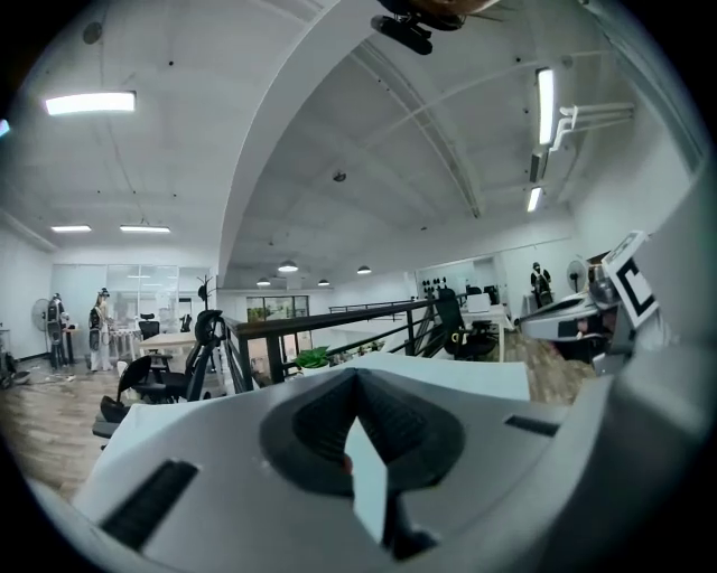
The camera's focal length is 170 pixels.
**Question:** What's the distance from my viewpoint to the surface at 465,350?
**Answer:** Roughly 158.1 cm

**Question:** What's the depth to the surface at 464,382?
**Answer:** Roughly 49.6 cm

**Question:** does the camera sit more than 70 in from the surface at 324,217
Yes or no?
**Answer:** Yes

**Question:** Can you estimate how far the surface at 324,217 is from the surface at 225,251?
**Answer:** Roughly 266.0 cm

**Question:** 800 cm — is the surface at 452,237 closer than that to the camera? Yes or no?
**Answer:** Yes

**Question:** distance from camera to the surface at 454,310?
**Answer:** Roughly 197.3 cm

